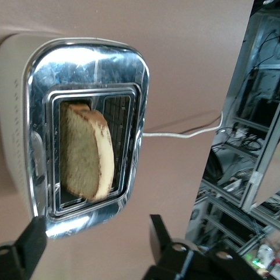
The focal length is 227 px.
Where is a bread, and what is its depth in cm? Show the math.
Position in the image: (87, 150)
Edge pixels: (87, 104), (87, 200)
Size in pixels = 200 - 104 = 96 px
Real size ≈ 10.4 cm
Depth = focal length · real size / size in pixels = 227 · 10.4 / 96 = 24.6 cm
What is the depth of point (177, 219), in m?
0.854
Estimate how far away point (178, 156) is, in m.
0.693
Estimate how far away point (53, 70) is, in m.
0.202
